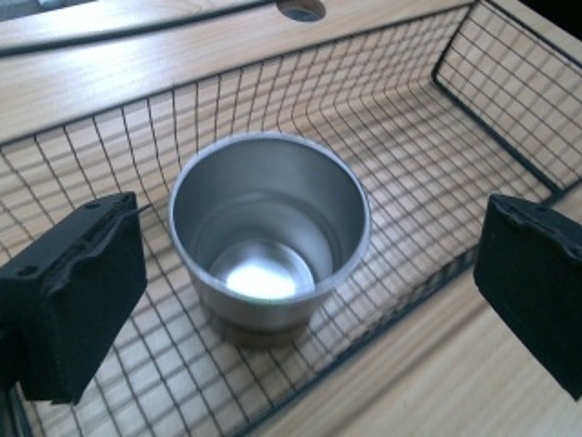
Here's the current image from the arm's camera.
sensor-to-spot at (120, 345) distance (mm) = 198
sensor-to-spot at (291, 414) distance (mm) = 194
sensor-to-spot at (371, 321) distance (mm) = 225
